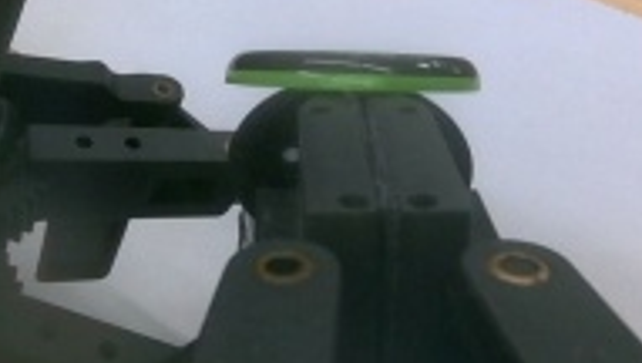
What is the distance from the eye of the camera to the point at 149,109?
0.16 meters

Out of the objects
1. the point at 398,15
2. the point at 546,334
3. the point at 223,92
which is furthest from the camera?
the point at 398,15

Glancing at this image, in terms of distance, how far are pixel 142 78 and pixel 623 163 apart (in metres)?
0.18

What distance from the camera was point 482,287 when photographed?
0.08 meters

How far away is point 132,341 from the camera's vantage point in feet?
0.40

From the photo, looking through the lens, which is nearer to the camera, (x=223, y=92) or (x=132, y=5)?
(x=223, y=92)

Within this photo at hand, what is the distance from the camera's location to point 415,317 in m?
0.10

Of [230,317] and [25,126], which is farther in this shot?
[25,126]

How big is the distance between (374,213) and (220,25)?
0.821 ft

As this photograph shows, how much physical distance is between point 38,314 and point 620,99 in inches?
10.08

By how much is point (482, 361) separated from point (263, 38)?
0.26 m

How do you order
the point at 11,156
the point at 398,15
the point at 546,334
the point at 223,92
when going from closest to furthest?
the point at 546,334, the point at 11,156, the point at 223,92, the point at 398,15

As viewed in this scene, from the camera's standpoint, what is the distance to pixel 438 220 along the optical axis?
9.5 centimetres

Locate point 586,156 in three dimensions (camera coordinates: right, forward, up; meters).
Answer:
(0.098, 0.273, 0.010)

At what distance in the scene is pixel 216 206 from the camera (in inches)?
6.68

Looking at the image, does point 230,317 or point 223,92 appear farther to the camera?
point 223,92

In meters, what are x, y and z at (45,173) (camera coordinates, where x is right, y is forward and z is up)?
(-0.052, 0.136, 0.002)

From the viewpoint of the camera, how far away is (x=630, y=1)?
0.39m

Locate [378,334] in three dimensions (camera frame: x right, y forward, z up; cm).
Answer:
(0.7, 9.9, -2.0)

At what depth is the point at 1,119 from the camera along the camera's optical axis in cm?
12.2

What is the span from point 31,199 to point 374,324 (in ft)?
0.24

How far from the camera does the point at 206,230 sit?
24.7cm

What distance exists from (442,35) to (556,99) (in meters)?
0.06
